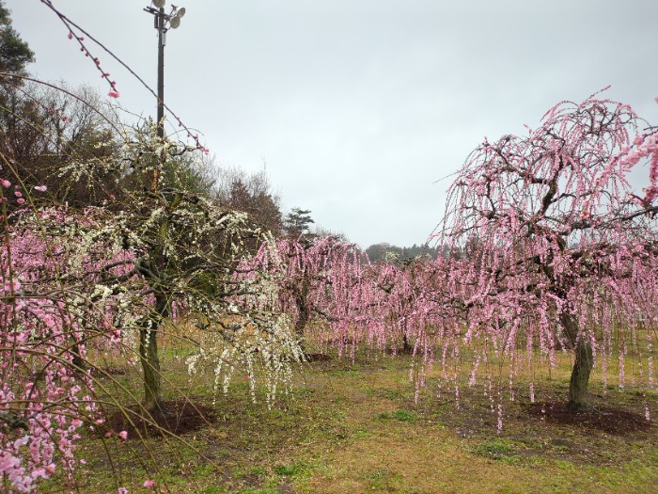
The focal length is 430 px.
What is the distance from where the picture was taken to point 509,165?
4824 mm

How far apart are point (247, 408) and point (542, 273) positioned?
4.65 metres

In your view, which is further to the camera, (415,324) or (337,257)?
(337,257)

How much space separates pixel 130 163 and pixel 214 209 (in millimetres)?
1879

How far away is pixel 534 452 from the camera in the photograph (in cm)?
490

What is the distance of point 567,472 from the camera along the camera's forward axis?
4.37 meters

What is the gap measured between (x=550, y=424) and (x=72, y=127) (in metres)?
19.9

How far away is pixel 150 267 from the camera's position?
4.89 m

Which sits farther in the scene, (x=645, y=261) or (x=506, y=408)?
(x=506, y=408)

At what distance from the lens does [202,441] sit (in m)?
5.07

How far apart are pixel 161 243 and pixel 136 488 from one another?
2201 millimetres

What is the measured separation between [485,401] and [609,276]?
3.12m

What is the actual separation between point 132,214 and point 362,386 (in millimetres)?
5487

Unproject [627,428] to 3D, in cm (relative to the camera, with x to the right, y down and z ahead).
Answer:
(400, 243, 575)

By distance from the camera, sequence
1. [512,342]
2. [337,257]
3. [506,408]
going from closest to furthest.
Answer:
[512,342] → [506,408] → [337,257]

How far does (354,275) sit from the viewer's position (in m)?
10.1

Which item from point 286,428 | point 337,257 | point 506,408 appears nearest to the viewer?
point 286,428

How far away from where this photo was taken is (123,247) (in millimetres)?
4785

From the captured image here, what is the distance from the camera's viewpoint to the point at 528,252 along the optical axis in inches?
172

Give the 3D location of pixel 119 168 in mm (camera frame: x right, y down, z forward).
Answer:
(-2554, -953, 5246)

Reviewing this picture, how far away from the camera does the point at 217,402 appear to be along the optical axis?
6754mm

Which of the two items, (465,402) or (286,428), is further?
(465,402)

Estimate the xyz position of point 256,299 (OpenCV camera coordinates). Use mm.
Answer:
(-872, 630, 5141)
